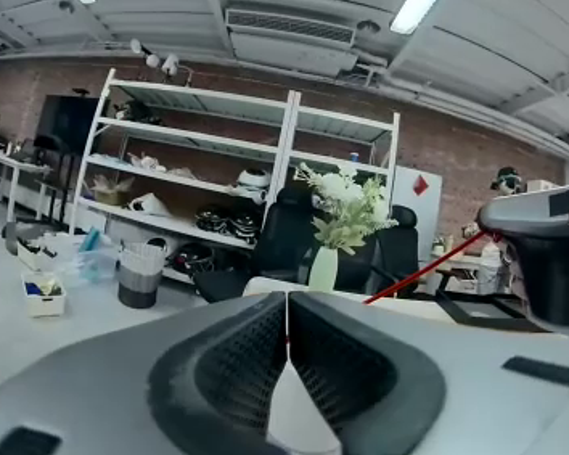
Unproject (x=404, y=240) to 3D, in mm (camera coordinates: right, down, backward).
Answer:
(1005, 135, -1955)

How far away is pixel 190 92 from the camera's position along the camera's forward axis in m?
1.958

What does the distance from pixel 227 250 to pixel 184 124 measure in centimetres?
157.1

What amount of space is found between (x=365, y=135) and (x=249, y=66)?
1570 mm

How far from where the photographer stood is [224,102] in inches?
82.34

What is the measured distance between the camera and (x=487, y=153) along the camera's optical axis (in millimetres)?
2638

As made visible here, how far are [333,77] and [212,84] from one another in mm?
1465

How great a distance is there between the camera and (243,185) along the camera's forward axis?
2.097 m

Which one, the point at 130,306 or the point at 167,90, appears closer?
the point at 130,306

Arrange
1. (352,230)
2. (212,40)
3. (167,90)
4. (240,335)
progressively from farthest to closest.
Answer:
(212,40) → (167,90) → (352,230) → (240,335)

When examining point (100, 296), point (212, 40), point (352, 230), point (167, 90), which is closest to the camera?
point (352, 230)

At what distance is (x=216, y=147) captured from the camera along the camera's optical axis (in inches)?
93.63

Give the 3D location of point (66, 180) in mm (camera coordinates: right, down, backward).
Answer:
(-2569, -424, -2256)

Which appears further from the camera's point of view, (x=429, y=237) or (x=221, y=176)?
(x=221, y=176)

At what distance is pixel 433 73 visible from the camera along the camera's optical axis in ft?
7.428

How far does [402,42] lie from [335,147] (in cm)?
135.4

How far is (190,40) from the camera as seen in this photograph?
2439mm

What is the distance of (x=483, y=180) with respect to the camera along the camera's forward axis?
266.8 centimetres

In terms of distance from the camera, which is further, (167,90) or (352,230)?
(167,90)

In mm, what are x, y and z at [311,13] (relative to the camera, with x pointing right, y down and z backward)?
(269, -2066, -1781)

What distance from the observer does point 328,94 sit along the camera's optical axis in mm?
2544

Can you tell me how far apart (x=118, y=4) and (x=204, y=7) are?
1.158 metres

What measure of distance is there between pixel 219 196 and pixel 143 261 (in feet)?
3.698
